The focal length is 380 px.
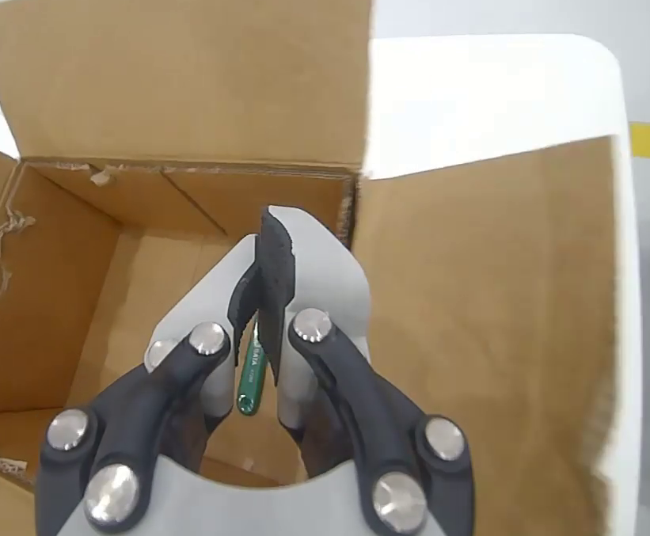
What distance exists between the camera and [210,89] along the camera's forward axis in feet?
0.772

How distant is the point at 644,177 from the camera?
0.973m

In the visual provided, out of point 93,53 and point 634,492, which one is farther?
point 634,492

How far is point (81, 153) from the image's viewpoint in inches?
11.02

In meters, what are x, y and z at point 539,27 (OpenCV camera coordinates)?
(0.628, -0.700, 1.122)

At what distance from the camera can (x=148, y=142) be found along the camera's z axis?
0.865ft

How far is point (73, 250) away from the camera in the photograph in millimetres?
370

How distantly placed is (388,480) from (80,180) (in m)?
0.361

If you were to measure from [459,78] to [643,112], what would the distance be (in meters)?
0.909

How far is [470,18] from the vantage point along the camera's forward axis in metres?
1.164

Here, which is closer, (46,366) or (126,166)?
(126,166)

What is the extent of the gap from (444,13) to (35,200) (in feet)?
4.296

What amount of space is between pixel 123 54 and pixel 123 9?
2.8cm

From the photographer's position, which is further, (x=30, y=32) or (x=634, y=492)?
(x=634, y=492)

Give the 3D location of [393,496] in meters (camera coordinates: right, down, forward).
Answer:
(0.010, 0.035, 0.061)

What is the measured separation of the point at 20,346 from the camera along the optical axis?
0.320 m

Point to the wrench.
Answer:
(246, 376)

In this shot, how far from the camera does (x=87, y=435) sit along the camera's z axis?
6.5 cm
